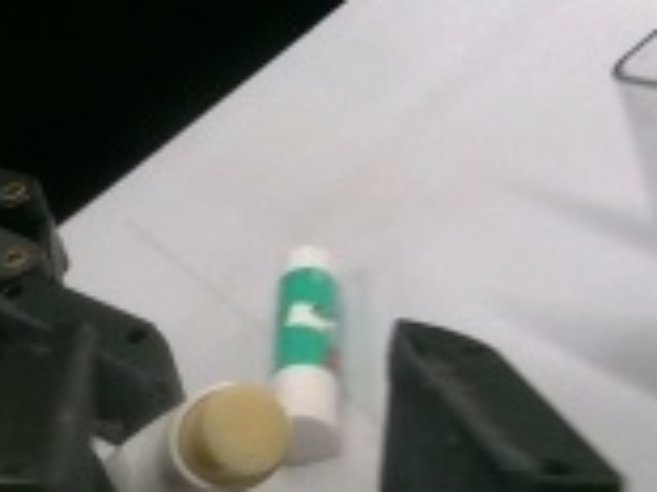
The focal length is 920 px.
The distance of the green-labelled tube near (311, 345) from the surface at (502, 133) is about 153 millimetres.
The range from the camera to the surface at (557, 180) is 402 millimetres.
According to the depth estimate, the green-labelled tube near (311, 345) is 348 millimetres from the camera.
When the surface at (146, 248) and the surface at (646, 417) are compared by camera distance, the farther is the surface at (146, 248).
